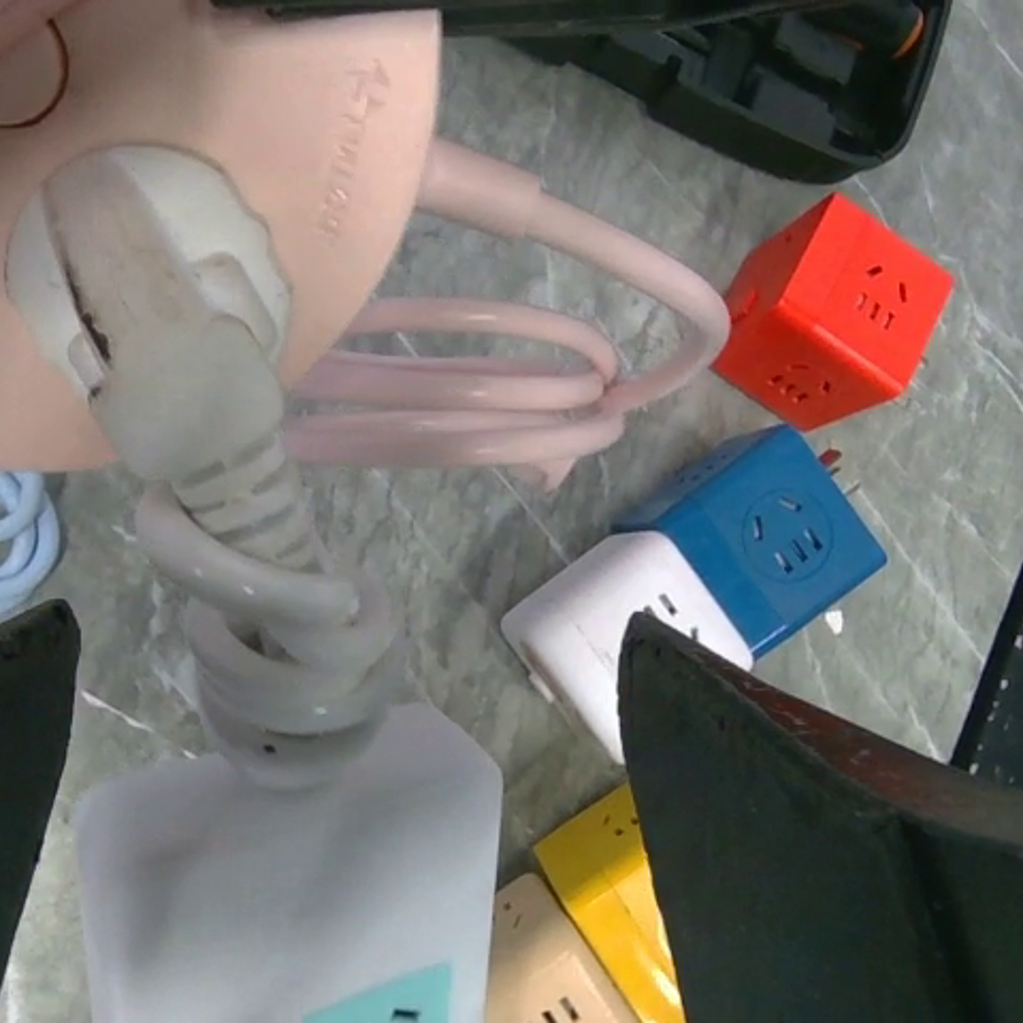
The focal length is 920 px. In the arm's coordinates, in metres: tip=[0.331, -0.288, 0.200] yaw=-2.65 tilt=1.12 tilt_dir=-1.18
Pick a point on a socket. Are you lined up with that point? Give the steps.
Socket: pixel (548, 979)
Spot straight below the gripper: (347, 625)
Gap right in the picture ≈ 0.083 m
Gap up in the picture ≈ -0.088 m
Picture right, in the arm's axes = (cos(yaw), sin(yaw)) = (cos(-2.65), sin(-2.65)) = (-0.882, -0.472)
Picture up, in the arm's axes = (-sin(yaw), cos(yaw)) = (0.472, -0.882)
Move = gap right · picture right + gap up · picture up = 0.083 · (-0.882, -0.472) + (-0.088) · (0.472, -0.882) = (-0.115, 0.038) m
Goal = tip + move = (0.331, -0.288) + (-0.115, 0.038) = (0.216, -0.250) m
Length of the move = √((-0.115)² + 0.038²) = 0.121 m
Lined up (within 0.02 m)? 0.121 ≥ 0.02, so no
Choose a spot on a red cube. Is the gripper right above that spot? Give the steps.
Red cube: pixel (836, 297)
Spot straight below the gripper: (347, 625)
Gap right in the picture ≈ 0.198 m
Gap up in the picture ≈ 0.139 m
Picture right, in the arm's axes = (cos(yaw), sin(yaw)) = (cos(-2.65), sin(-2.65)) = (-0.882, -0.472)
Picture up, in the arm's axes = (-sin(yaw), cos(yaw)) = (0.472, -0.882)
Move = gap right · picture right + gap up · picture up = 0.198 · (-0.882, -0.472) + 0.139 · (0.472, -0.882) = (-0.109, -0.216) m
Goal = tip + move = (0.331, -0.288) + (-0.109, -0.216) = (0.222, -0.504) m
Length of the move = √((-0.109)² + (-0.216)²) = 0.242 m
Lined up (within 0.02 m)? 0.242 ≥ 0.02, so no
